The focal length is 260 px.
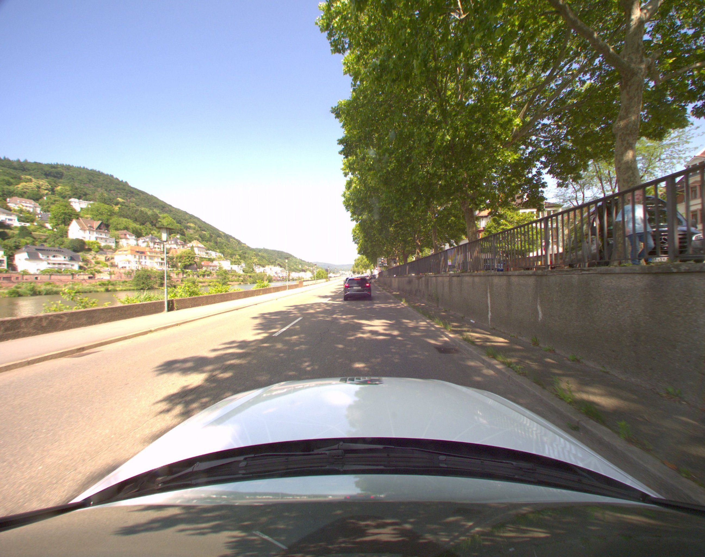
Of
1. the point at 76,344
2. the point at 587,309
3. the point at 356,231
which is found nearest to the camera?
the point at 587,309

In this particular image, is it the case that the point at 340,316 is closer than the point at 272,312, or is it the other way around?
the point at 340,316

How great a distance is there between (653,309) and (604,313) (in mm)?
641

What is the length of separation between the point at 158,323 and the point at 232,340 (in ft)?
16.6

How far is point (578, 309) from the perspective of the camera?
408 cm

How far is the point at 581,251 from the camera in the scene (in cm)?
423

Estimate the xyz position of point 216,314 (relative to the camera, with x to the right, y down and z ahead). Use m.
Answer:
(-6.66, 1.74, 12.47)

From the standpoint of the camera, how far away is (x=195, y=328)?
9.03 m

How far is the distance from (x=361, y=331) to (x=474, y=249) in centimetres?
433

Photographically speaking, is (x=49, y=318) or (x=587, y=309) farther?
(x=49, y=318)

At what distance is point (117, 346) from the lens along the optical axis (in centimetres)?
685

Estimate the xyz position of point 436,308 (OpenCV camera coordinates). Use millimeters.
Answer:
(3377, 1321, 11335)

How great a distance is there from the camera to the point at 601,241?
151 inches

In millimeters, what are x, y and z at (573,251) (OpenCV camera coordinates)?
(3573, -411, 4363)

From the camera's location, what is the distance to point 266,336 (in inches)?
273

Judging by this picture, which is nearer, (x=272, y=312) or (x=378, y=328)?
(x=378, y=328)

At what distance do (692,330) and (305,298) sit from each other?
19.0m

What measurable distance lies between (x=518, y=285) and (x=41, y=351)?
1075 centimetres

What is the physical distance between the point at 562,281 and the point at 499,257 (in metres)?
2.40

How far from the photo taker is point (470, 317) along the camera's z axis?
26.8 ft

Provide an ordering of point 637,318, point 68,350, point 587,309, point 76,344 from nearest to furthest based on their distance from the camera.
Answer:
point 637,318 < point 587,309 < point 68,350 < point 76,344

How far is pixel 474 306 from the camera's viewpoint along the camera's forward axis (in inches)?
312

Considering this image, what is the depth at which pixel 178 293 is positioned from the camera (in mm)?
16051
